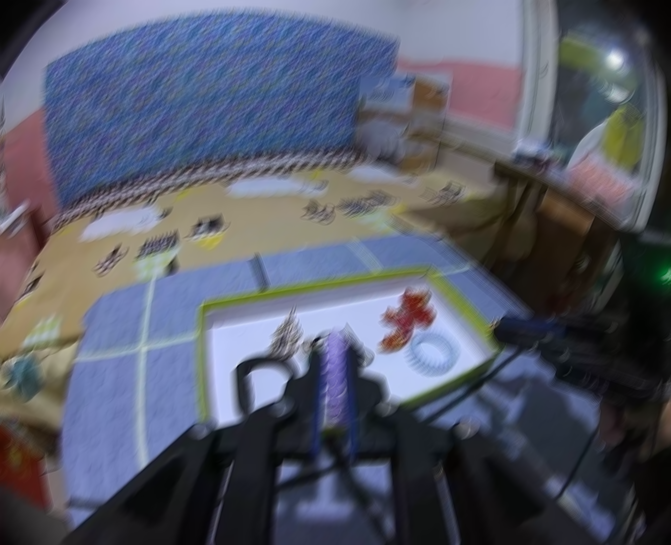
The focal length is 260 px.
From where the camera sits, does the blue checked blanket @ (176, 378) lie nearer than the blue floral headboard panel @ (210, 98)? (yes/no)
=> yes
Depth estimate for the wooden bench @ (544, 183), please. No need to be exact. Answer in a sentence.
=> That's 34cm.
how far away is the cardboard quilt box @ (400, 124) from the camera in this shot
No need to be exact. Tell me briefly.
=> Somewhere near 109cm.
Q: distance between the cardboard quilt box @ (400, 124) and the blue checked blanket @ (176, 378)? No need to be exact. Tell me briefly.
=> About 130cm.
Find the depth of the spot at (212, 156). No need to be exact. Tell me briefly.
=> Maybe 109cm.
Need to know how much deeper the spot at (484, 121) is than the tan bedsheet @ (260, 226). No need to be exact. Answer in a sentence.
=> Depth difference is 43cm.
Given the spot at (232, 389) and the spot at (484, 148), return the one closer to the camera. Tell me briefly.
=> the spot at (232, 389)
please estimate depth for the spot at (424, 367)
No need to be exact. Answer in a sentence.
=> The depth is 23cm.
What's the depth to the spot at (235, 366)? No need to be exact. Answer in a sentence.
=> I'd estimate 22cm.
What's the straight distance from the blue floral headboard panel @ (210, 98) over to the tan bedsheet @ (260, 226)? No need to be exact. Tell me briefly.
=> Close to 86cm.
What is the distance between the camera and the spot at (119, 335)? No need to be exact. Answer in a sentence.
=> That's 22cm.
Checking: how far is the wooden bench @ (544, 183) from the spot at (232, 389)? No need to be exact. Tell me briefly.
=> About 56cm apart.
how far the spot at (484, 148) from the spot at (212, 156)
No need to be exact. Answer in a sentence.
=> It's about 137cm.
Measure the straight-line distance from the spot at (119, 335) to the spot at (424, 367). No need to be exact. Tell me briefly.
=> Best guess: 34cm.
